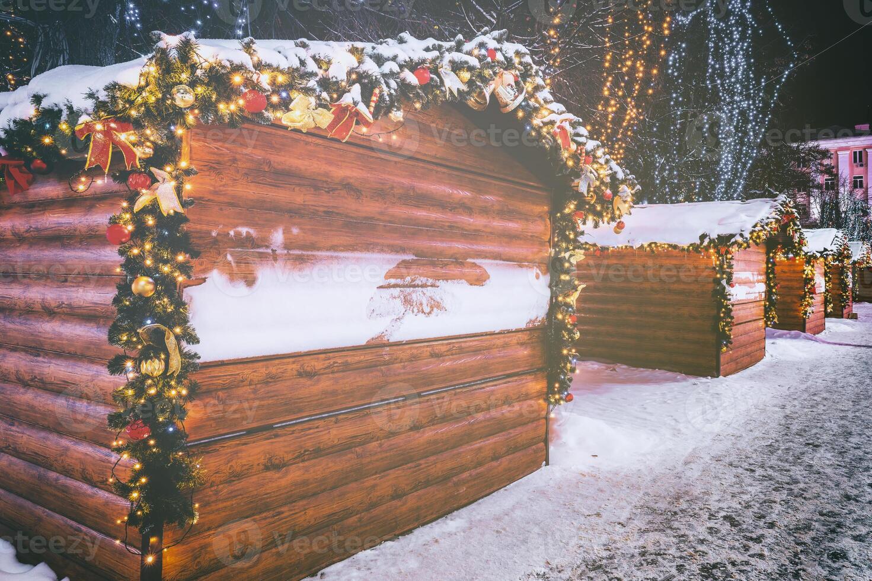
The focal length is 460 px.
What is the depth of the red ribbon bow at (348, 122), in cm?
290.4
